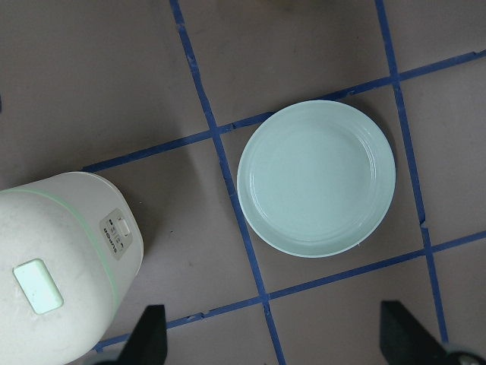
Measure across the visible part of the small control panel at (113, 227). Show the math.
True span ≈ 4.2 cm
Edge pixels: (107, 215), (125, 249)
Span in pixels = √((125 - 107)² + (249 - 215)²) = 38 px
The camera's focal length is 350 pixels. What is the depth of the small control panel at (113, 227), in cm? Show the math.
Depth = focal length × true span / span in pixels = 350 × 4.2 / 38 = 38.7 cm
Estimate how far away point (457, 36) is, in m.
0.440
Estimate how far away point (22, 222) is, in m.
0.280
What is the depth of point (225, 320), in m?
0.500
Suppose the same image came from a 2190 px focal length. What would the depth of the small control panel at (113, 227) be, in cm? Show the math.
Depth = focal length × true span / span in pixels = 2190 × 4.2 / 38 = 242.1 cm
